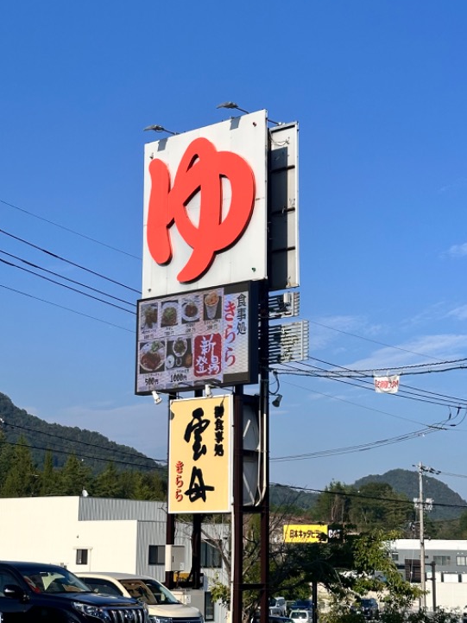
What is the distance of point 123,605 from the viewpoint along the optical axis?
17.2 meters

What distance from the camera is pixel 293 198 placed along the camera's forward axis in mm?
23568

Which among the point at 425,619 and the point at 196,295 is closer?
the point at 196,295

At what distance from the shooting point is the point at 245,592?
3055 cm

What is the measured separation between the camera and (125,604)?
17.3m

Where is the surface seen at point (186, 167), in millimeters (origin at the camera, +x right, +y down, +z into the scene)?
(-1171, -3554, 24762)

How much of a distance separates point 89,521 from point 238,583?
39.5m

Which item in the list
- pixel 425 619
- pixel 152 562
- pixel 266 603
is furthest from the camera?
pixel 152 562

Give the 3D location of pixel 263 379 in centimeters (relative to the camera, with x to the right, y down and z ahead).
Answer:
(68, 154, 2282)

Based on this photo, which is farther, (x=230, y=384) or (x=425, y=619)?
(x=425, y=619)

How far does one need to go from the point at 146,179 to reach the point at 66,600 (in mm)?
12078

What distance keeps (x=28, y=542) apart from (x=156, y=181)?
43.3m

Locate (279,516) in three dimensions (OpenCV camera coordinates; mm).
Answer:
(1901, 8507, 42233)

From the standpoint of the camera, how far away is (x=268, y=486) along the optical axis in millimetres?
22590

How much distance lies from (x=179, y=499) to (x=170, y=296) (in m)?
4.75

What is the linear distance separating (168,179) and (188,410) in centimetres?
595

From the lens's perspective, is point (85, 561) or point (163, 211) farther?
point (85, 561)

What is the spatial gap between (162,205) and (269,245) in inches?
125

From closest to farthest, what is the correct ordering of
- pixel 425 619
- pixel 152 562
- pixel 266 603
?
1. pixel 266 603
2. pixel 425 619
3. pixel 152 562

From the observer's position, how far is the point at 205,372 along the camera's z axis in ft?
75.1

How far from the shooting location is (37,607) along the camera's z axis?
55.4 ft

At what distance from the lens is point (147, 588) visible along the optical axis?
20.2 metres

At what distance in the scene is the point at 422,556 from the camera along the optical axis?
211ft
